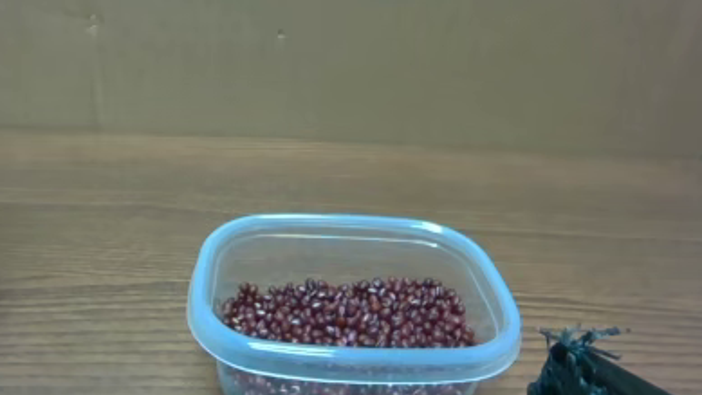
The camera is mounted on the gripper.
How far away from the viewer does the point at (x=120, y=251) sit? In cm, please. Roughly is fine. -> I'd say 42 cm.
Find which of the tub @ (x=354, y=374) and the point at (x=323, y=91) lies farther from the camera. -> The point at (x=323, y=91) is the farther one.
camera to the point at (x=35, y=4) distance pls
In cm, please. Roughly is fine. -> Approximately 53 cm.
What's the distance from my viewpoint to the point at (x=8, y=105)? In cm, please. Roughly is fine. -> Around 57 cm.
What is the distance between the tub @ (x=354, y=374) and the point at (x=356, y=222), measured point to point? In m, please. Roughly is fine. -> Roughly 0.11 m in a straight line.
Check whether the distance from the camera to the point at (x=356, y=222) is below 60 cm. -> Yes.
